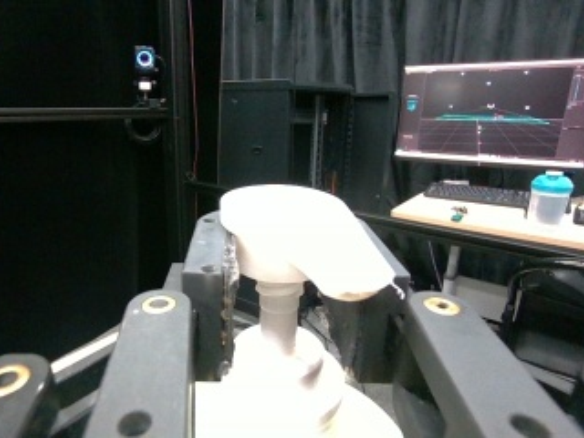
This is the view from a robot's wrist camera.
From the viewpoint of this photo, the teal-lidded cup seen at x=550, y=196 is 103.5 cm away.
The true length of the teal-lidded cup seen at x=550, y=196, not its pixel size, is 14.1 cm.
